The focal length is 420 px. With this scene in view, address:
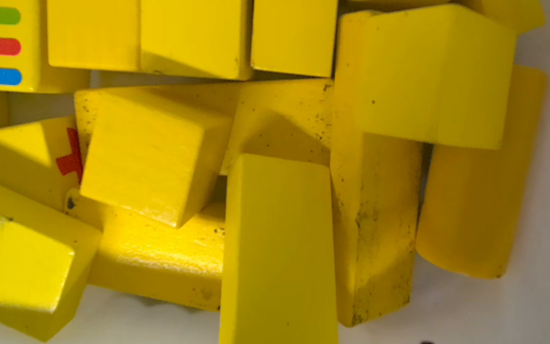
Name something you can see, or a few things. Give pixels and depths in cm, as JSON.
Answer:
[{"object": "flat yellow block", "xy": [277, 276], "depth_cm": 11.0}]

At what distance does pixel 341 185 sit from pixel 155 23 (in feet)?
0.235

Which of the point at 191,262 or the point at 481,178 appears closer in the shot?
the point at 481,178

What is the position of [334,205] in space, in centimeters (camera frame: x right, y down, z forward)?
(1.8, 0.9, 12.4)

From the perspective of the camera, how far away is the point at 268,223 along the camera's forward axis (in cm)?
11.3

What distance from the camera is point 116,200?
0.125m

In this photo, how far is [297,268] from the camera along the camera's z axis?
0.113 m

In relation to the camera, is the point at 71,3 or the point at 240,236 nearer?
the point at 240,236

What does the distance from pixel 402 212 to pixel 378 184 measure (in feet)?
0.044

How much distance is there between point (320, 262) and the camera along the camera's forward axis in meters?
0.115

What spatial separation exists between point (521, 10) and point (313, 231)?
8.3cm

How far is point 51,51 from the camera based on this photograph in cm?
13.3

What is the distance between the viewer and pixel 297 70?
12.6 centimetres

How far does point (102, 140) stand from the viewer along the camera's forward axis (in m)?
0.123

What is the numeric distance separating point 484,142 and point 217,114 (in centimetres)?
7.9

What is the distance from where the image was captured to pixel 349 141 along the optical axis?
0.389 feet

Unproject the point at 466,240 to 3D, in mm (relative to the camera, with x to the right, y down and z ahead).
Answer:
(58, 19, 121)
